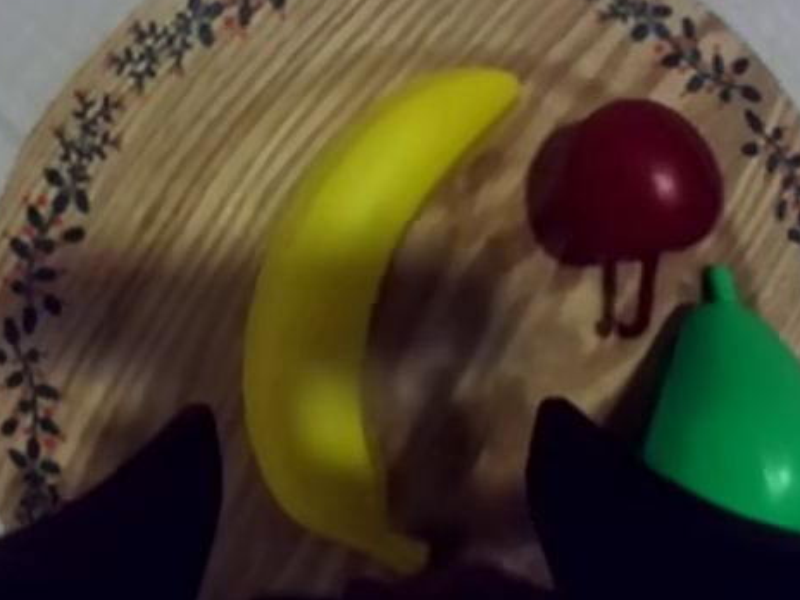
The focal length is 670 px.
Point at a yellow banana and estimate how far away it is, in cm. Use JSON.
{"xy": [338, 300], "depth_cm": 18.2}
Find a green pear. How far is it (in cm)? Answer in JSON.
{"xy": [743, 423], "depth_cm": 16.6}
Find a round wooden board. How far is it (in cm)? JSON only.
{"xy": [45, 318], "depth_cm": 20.3}
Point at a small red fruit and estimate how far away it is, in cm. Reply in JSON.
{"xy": [628, 180], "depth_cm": 17.3}
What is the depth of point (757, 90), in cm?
20.4
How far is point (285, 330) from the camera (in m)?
0.183
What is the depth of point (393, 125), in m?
0.184
